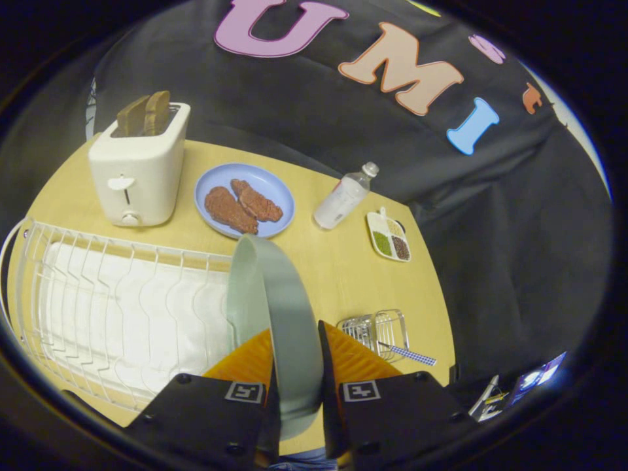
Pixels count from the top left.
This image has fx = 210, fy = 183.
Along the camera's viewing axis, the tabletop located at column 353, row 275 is 44 centimetres out.
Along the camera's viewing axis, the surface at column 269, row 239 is 40 centimetres out.
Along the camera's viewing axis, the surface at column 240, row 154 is 50 centimetres out.
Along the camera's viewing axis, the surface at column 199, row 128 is 51 centimetres out.
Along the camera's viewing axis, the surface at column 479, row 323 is 50 centimetres out.
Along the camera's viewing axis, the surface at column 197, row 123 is 49 centimetres out.
